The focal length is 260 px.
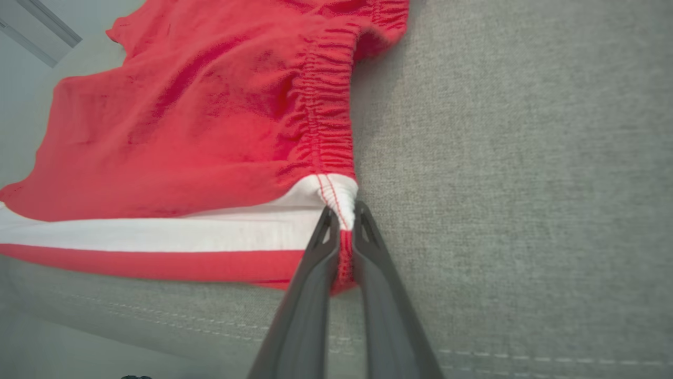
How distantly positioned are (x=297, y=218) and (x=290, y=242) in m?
0.01

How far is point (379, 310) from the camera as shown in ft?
0.20

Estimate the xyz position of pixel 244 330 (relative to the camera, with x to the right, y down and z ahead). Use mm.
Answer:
(-39, 62, 112)

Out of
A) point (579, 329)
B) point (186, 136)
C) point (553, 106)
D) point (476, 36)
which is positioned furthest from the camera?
point (186, 136)

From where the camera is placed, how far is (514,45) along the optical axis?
11.0cm

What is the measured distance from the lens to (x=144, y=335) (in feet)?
0.43

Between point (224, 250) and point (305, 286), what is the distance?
0.07 meters

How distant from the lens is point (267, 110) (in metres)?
0.13

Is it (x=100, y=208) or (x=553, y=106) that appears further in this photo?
(x=100, y=208)

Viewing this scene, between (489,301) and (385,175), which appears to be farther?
(385,175)

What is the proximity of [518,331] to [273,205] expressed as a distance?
0.333 ft

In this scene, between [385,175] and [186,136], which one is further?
[186,136]

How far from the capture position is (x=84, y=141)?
0.18 metres

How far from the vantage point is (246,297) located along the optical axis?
0.12 metres

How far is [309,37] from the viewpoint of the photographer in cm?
11.9

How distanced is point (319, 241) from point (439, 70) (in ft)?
0.30

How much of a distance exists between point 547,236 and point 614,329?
3.1 cm

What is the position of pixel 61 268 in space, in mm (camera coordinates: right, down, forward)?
(-178, 53, 161)

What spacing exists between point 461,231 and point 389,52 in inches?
3.61

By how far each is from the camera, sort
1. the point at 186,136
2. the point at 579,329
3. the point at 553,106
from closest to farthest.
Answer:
the point at 579,329 → the point at 553,106 → the point at 186,136

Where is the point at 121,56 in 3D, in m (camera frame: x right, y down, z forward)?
(-0.205, -0.126, 0.241)

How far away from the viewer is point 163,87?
0.15 m

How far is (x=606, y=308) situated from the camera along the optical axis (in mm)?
73
